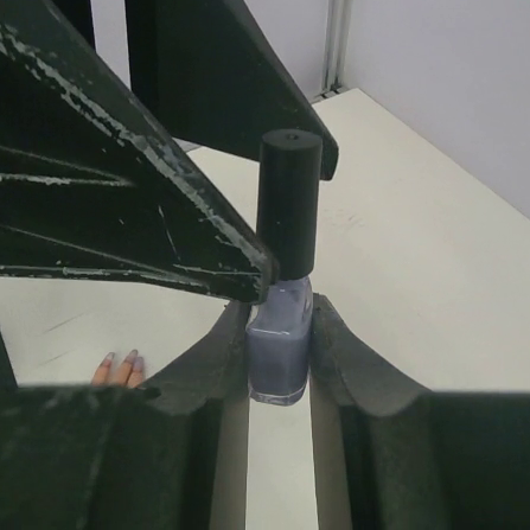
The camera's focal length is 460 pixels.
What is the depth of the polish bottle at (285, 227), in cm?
11.8
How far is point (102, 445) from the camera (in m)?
0.03
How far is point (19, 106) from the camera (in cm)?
8.5
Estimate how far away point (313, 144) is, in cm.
10.4
